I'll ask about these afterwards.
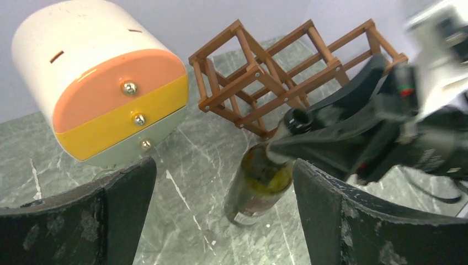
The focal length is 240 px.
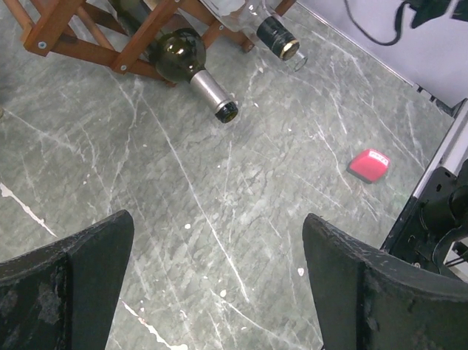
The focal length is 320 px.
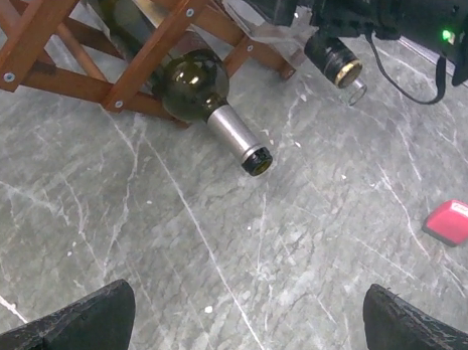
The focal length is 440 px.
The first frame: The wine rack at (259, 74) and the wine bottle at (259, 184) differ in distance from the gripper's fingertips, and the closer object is the wine bottle.
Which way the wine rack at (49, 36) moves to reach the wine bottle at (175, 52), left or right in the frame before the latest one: right.
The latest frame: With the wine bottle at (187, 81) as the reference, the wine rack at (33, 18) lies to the left in the picture.
